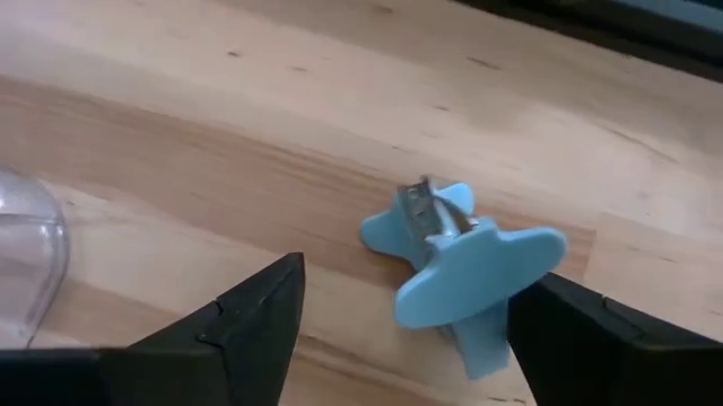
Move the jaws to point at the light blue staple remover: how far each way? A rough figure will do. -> 13 mm right and 16 mm up in the gripper's frame.
